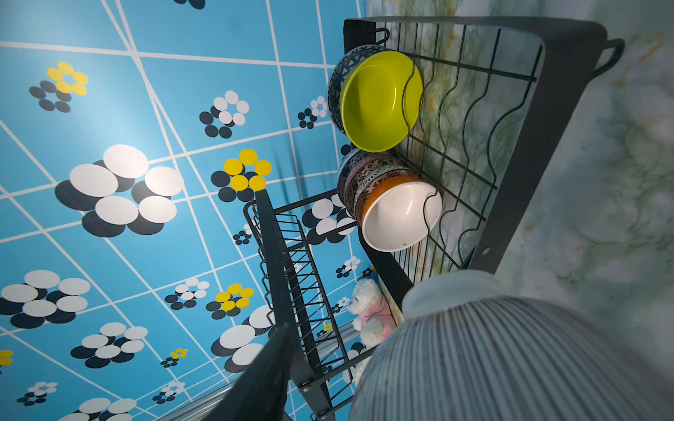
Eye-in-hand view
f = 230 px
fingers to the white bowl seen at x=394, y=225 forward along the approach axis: 10.3in
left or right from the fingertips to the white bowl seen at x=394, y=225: right
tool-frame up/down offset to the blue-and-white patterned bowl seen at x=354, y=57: up 4.4in
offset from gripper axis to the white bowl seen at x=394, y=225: right 2.7in, down 4.1in
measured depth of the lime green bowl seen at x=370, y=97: 12.8in
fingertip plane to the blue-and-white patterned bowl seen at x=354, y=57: 10.2in
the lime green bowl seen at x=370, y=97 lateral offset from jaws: right 1.0in
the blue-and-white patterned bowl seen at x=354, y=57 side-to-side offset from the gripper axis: right 0.1in
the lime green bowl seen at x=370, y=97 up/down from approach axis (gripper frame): up 2.7in
